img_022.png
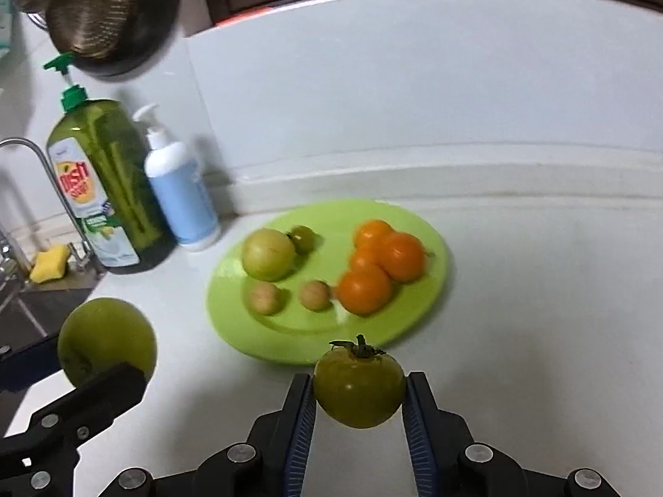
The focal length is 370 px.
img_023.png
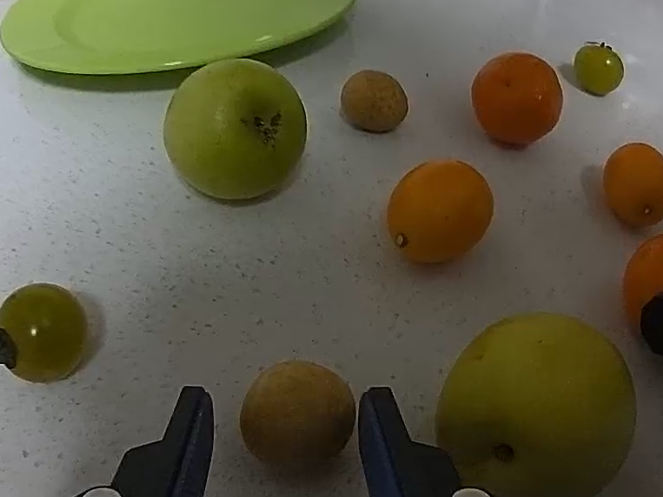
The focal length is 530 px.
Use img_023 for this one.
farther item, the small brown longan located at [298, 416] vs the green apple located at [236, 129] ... the green apple
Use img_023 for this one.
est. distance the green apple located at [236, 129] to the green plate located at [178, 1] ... 197 mm
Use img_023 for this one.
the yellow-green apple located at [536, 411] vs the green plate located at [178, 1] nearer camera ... the yellow-green apple
